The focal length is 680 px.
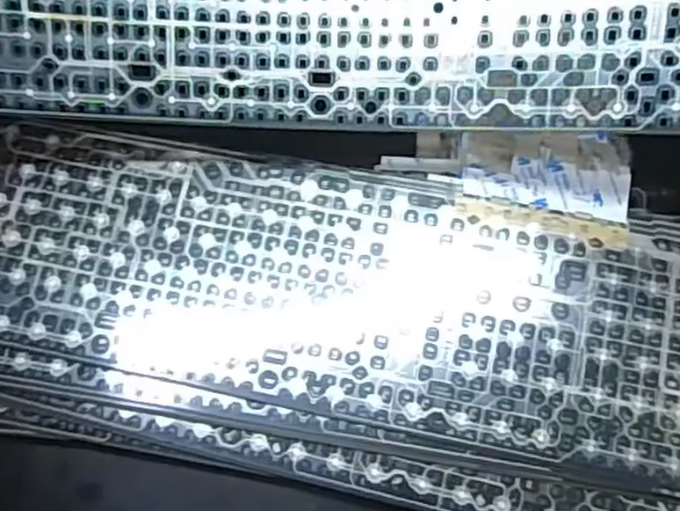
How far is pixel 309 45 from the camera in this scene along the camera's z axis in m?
0.33

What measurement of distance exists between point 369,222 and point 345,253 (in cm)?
2.1

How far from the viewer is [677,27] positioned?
0.29 m

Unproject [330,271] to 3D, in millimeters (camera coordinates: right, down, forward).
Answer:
(-5, 9, 345)

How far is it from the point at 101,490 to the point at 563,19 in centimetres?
31.3

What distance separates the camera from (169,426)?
326 millimetres

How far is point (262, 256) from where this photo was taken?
34.9 centimetres

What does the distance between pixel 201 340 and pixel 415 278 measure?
11.0 cm

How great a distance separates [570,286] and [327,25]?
0.17m

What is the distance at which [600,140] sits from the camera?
0.36 metres

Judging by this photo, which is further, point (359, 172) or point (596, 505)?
point (359, 172)

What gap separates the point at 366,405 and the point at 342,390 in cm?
1.4

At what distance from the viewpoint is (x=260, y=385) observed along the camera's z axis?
0.33 metres

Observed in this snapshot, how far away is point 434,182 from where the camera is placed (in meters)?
0.36

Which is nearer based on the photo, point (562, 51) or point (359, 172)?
point (562, 51)

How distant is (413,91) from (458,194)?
0.06 metres

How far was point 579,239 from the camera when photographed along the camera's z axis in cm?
34.2

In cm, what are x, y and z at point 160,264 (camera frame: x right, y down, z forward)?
(-9.2, 0.6, 35.1)

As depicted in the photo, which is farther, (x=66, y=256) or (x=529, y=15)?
(x=66, y=256)

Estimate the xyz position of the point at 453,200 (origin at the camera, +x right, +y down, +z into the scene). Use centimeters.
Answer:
(5.8, -2.7, 35.1)

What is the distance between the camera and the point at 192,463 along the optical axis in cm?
32.6
